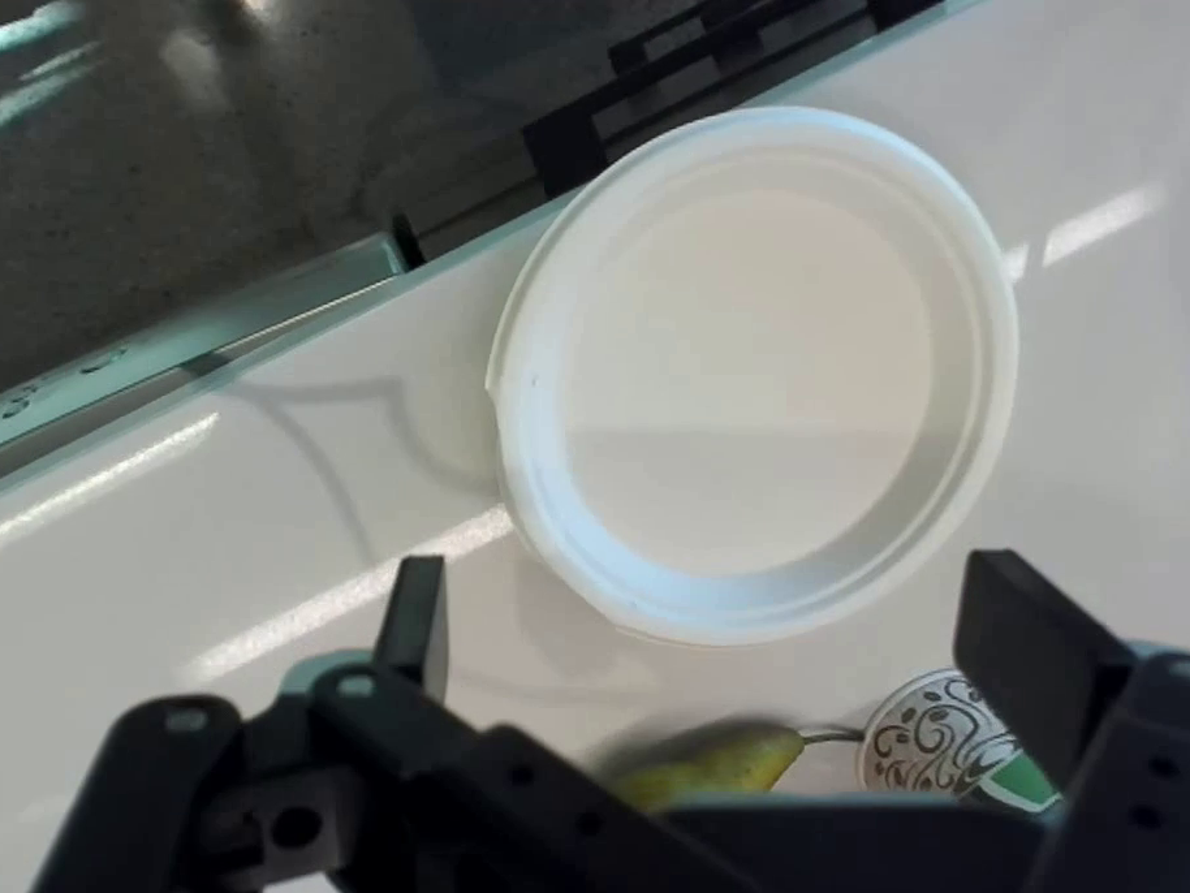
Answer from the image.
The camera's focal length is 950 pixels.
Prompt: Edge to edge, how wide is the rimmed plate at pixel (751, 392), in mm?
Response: 217

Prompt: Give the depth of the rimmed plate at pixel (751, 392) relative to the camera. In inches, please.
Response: 15.8

